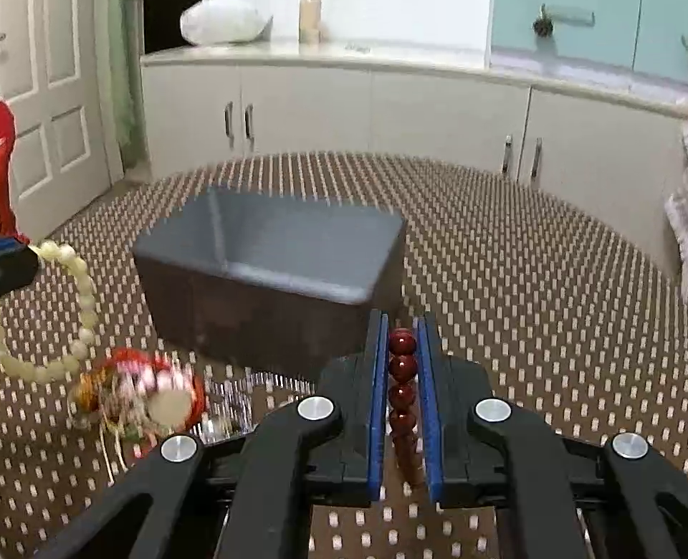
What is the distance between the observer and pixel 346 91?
100.7 cm

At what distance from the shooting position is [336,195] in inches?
17.68

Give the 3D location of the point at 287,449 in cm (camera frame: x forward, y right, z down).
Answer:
(7.1, -1.0, 2.9)

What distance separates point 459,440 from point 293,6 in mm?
1642

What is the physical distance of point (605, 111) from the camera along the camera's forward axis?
80.9 cm

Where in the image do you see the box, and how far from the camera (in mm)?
(186, 282), 228 mm

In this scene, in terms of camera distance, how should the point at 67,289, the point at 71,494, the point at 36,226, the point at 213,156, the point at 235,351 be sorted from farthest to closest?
1. the point at 36,226
2. the point at 213,156
3. the point at 67,289
4. the point at 235,351
5. the point at 71,494

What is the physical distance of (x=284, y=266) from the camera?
220 mm

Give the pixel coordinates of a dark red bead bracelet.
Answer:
[403,393]

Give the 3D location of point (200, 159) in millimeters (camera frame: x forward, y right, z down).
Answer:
(1272, -446, -351)

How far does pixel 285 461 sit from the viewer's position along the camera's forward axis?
68 mm

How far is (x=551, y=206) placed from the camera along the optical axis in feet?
1.409

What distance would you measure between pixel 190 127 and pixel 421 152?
0.698m

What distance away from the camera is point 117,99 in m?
2.079

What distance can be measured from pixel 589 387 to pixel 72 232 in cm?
45.1

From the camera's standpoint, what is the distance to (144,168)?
2.374m

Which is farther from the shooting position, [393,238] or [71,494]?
[393,238]

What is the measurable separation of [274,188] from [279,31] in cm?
126.9

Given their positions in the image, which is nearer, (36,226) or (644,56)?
(644,56)

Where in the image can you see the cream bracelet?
(75, 314)
